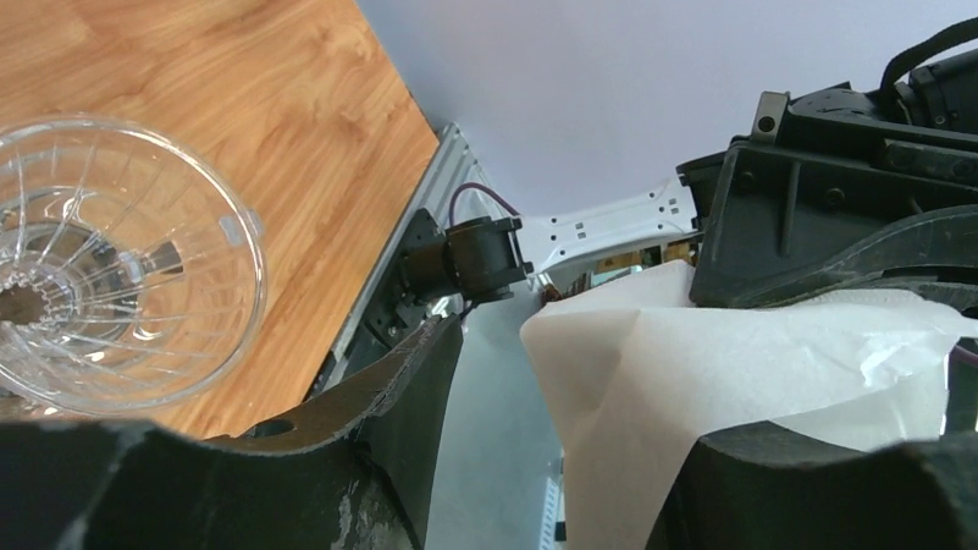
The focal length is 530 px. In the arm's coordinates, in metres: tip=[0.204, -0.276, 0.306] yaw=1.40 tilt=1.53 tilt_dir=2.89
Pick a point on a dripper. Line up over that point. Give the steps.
Dripper: at (111, 281)
Going straight down, the gripper lands at: (522, 323)
Gap right in the image: about -0.032 m
Gap up in the image: about 0.049 m
Image right, in the arm's axes = (cos(yaw), sin(yaw)) = (cos(1.40), sin(1.40)) = (0.170, 0.985)
Image up, in the arm's axes = (-sin(yaw), cos(yaw)) = (-0.985, 0.170)
Move = gap right * image right + gap up * image up = -0.032 * (0.170, 0.985) + 0.049 * (-0.985, 0.170) = (-0.054, -0.023) m
Goal = tip + move = (0.204, -0.276) + (-0.054, -0.023) = (0.150, -0.299) m
Distance to move = sqrt((-0.054)^2 + (-0.023)^2) = 0.059 m
Lined up before the move (within 0.02 m)? 0.059 >= 0.02, so no
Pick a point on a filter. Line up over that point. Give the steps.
Filter: at (684, 355)
Going straight down, the gripper lands at: (522, 323)
Gap right in the image: about -0.023 m (as if seen from straight overhead; perspective puts the point's pixel right of the landing spot)
Gap up in the image: about -0.028 m
Image right, in the arm's axes = (cos(yaw), sin(yaw)) = (cos(1.40), sin(1.40)) = (0.170, 0.985)
Image up, in the arm's axes = (-sin(yaw), cos(yaw)) = (-0.985, 0.170)
Move = gap right * image right + gap up * image up = -0.023 * (0.170, 0.985) + (-0.028) * (-0.985, 0.170) = (0.024, -0.027) m
Goal = tip + move = (0.204, -0.276) + (0.024, -0.027) = (0.228, -0.303) m
Distance to move = sqrt(0.024^2 + (-0.027)^2) = 0.036 m
Lined up before the move (within 0.02 m)? 0.036 >= 0.02, so no
